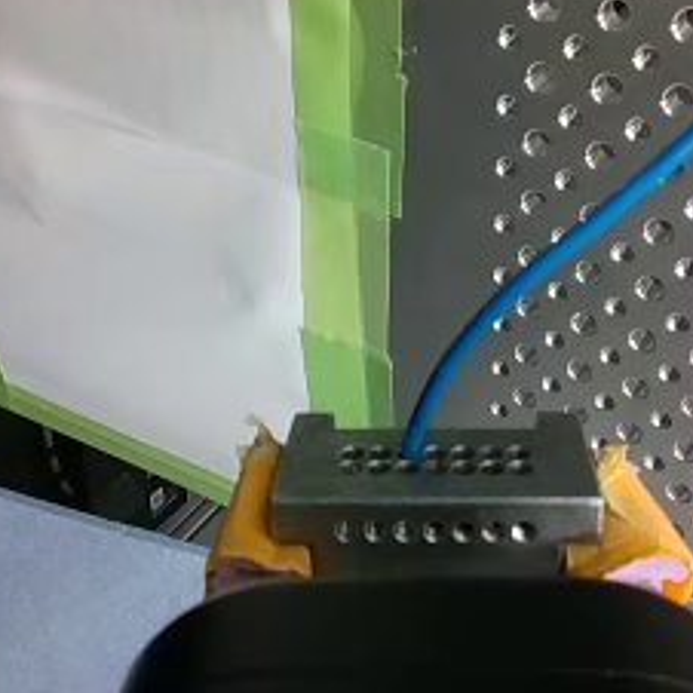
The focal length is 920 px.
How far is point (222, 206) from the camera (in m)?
0.371
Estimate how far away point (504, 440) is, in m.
0.126
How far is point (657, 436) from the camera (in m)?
0.316
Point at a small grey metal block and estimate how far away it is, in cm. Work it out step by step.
Position in the image: (473, 510)
Edge pixels: (274, 495), (599, 495)
Size in pixels = 599 - 274 = 325 px
Actual size ≈ 4.1 cm
Depth = focal length * actual size / size in pixels = 920 * 4.1 / 325 = 11.6 cm
